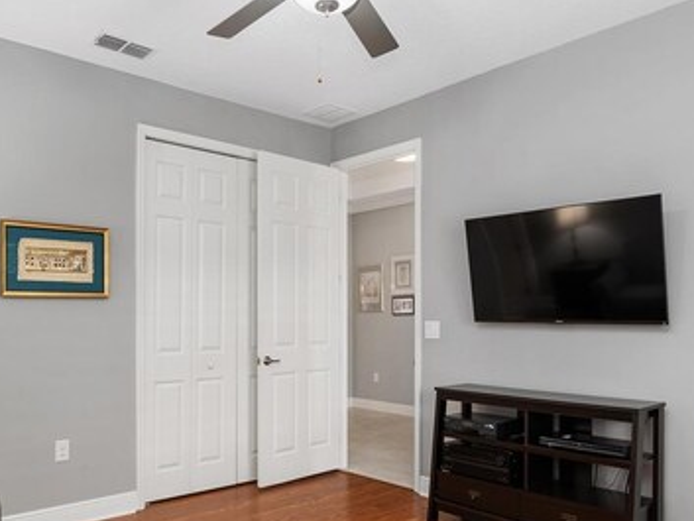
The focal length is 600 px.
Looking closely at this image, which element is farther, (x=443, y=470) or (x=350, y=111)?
(x=350, y=111)

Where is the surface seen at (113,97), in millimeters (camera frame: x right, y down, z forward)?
(-1461, -1002, 3748)

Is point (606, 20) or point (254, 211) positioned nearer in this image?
point (606, 20)

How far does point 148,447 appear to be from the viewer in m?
3.73

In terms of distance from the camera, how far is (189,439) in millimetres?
3947

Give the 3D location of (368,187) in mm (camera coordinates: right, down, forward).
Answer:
(244, -862, 7423)

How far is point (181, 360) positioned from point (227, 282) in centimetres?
65

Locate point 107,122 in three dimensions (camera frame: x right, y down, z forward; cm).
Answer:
(-149, -84, 371)

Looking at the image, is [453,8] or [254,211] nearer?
[453,8]

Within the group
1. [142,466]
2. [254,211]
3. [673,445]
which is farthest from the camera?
[254,211]

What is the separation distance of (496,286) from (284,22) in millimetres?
1911

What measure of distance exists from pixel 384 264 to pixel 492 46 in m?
4.33

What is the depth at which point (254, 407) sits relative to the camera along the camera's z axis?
4316 mm

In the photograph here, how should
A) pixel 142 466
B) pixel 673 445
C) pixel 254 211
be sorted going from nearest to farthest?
pixel 673 445 < pixel 142 466 < pixel 254 211

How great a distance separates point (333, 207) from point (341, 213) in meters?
0.10

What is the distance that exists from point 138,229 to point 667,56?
3.10 meters

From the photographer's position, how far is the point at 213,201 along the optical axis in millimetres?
4211

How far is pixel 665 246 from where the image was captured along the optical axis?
3.10 meters

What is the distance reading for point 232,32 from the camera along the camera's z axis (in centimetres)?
264

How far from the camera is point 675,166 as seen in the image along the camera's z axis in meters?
3.14

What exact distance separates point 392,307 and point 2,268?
16.6 ft

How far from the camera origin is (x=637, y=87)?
130 inches

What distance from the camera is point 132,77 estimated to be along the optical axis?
12.6ft
